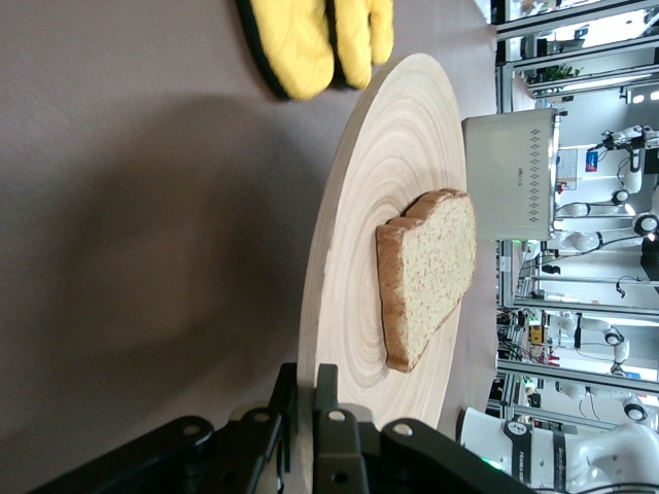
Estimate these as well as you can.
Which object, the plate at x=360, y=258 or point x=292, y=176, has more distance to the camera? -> point x=292, y=176
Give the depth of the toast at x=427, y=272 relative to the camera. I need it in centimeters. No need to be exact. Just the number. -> 30
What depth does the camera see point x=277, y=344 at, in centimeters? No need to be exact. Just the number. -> 28
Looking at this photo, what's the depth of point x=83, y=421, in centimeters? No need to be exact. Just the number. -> 17
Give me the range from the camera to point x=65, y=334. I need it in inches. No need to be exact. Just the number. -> 6
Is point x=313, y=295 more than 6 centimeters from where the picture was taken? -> Yes
